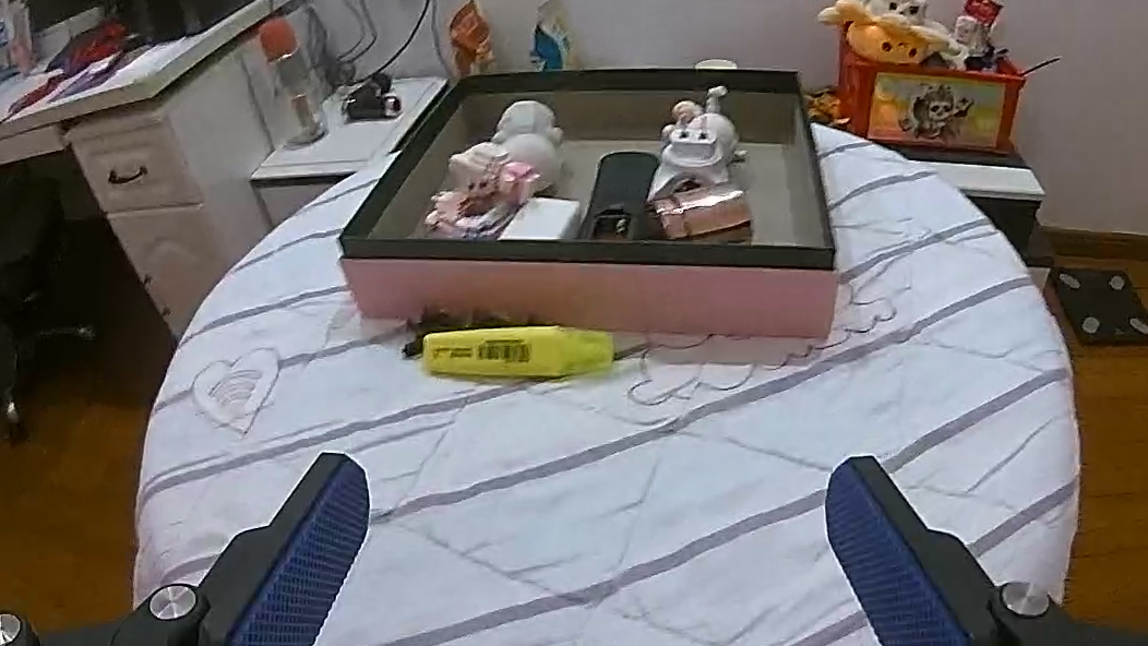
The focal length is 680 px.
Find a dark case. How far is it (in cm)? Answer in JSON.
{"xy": [620, 192], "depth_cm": 45.7}
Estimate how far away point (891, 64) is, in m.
1.02
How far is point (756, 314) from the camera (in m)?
0.35
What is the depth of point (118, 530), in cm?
107.6
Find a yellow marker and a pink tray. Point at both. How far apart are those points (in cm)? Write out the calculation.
Yellow marker: pixel (519, 354), depth ≈ 35.4 cm
Pink tray: pixel (596, 292), depth ≈ 36.4 cm
Difference in the image plane ≈ 5.2 cm
Depth difference = 36.4 - 35.4 = 1.0 cm
Straight-line distance = √(difference in the image plane² + depth difference²) = √(5.2² + 1.0²) = 5.3 cm
